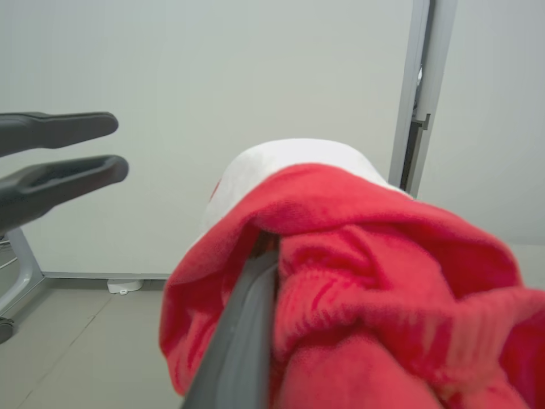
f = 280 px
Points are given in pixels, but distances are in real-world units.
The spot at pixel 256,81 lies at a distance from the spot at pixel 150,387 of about 0.687 m.
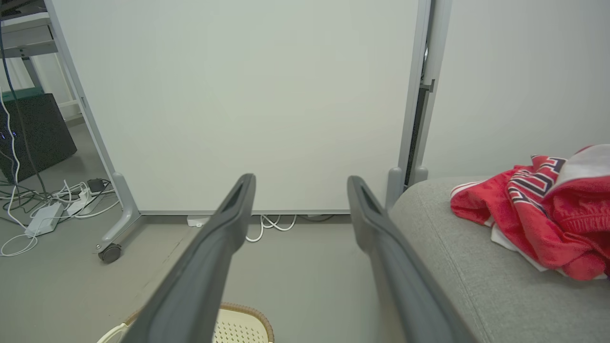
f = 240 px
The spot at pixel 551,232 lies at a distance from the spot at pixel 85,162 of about 2.479 m.
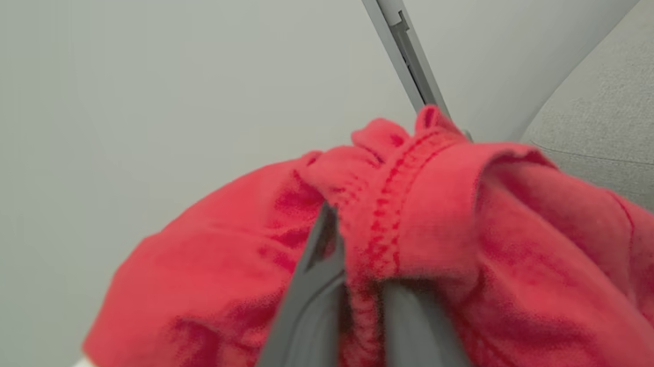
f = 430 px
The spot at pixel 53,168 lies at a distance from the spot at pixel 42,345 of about 0.210 m.
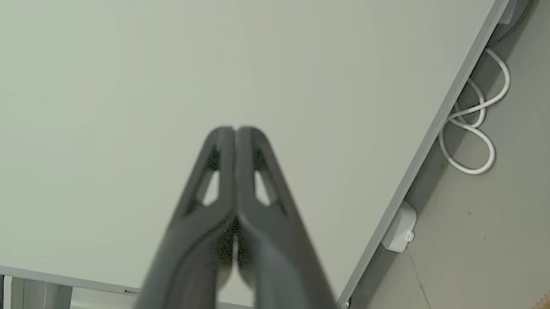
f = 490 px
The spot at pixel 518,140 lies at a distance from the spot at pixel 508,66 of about 0.133 m.
